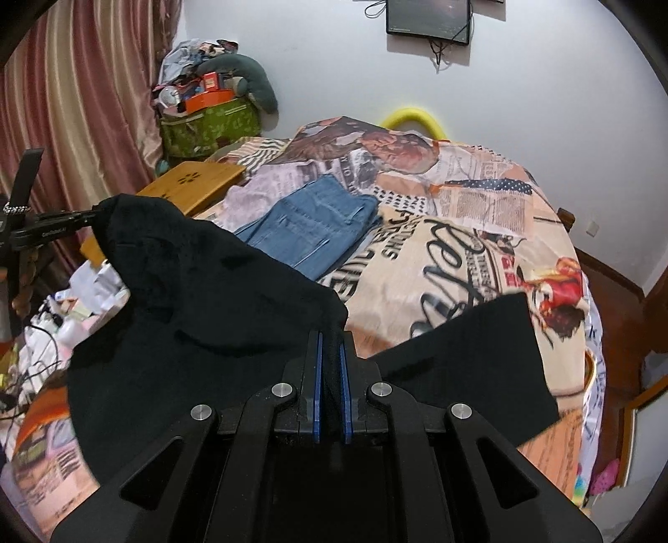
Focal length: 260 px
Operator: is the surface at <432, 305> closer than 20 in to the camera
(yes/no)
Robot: yes
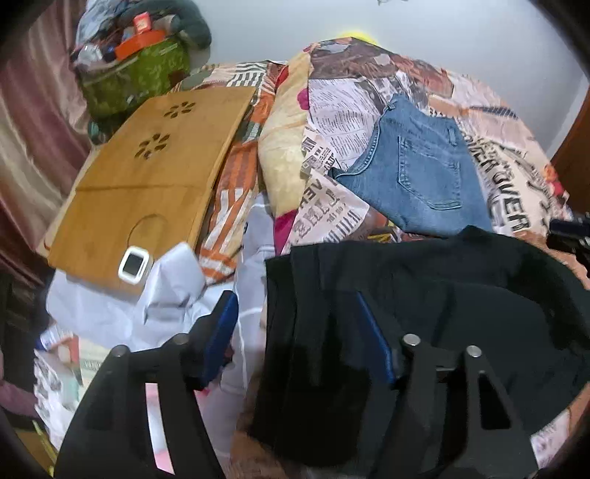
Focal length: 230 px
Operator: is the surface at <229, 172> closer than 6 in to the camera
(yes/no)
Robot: no
